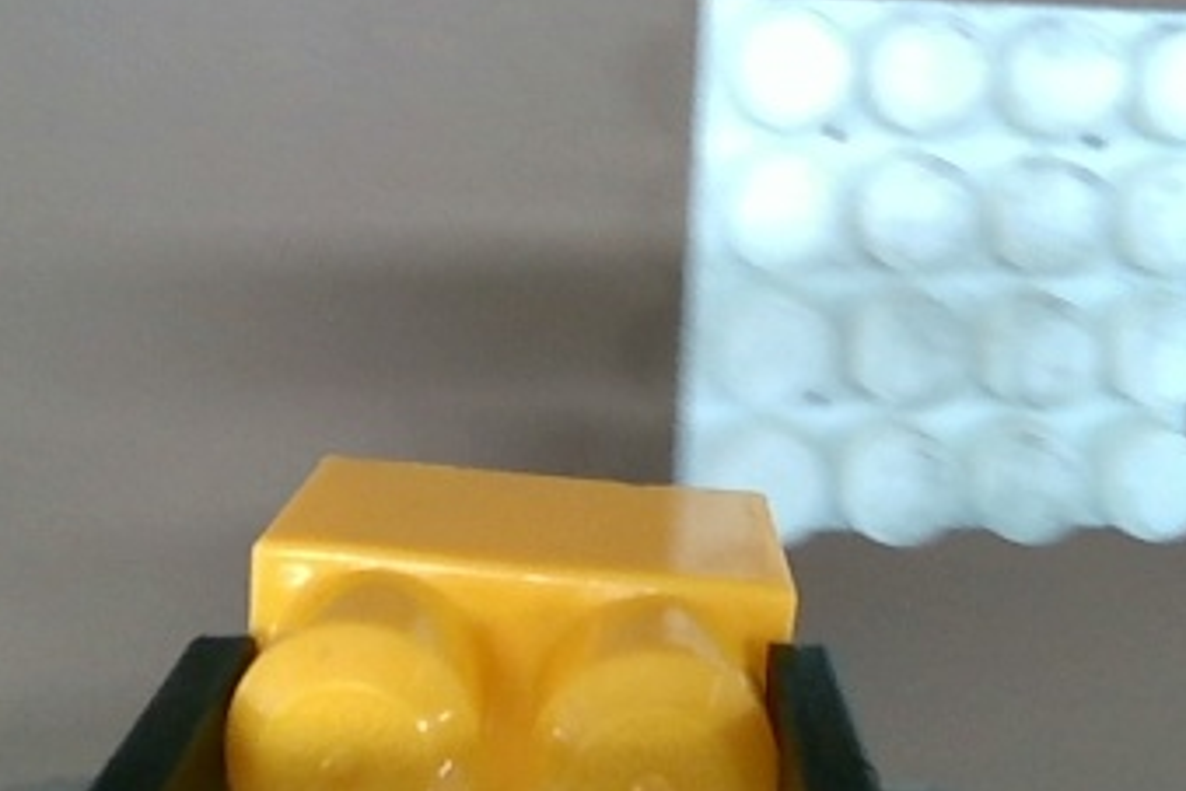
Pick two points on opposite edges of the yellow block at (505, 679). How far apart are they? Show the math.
Physical size ≈ 5.2 cm
Edges: (256, 658), (761, 702)
Size in the image = sqrt((761 - 256)^2 + (702 - 658)^2) = 507 px
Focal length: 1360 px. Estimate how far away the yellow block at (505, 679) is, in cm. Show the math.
Depth = focal length * physical size / size in the image = 1360 * 5.2 / 507 = 13.9 cm
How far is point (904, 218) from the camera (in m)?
0.300
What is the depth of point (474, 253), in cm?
31.2
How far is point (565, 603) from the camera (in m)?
0.150
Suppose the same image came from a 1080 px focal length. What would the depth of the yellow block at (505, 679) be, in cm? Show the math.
Depth = focal length * physical size / size in the image = 1080 * 5.2 / 507 = 11.1 cm
